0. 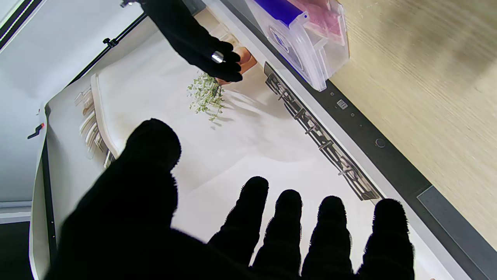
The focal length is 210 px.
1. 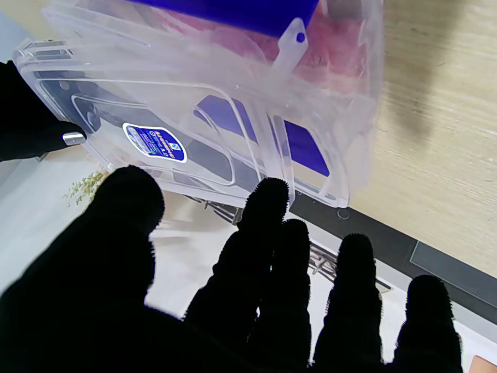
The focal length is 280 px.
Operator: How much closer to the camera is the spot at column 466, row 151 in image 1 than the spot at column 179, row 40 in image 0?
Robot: 10.0 centimeters
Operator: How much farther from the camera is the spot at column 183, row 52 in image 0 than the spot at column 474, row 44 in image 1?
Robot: 17.8 centimeters
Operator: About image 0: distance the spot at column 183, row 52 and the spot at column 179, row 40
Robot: 1.8 centimeters
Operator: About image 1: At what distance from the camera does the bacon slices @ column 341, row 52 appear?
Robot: 14.5 centimeters
